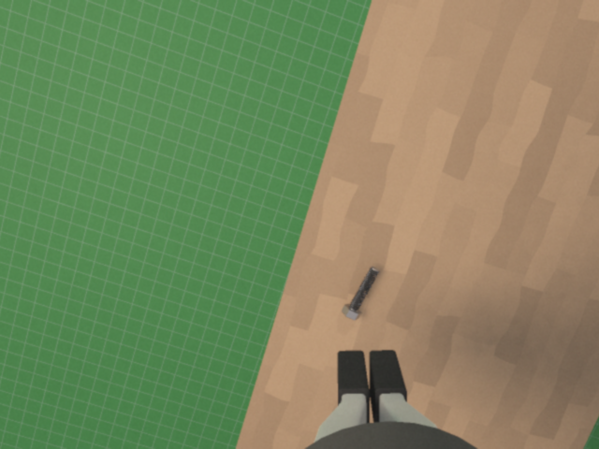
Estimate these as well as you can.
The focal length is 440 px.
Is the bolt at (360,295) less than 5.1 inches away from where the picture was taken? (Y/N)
N.
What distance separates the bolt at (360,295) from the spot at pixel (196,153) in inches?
4.6 inches.
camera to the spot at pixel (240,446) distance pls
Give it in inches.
10.5 inches.
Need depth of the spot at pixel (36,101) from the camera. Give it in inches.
9.2 inches.
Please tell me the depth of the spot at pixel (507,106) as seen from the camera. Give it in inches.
8.7 inches.
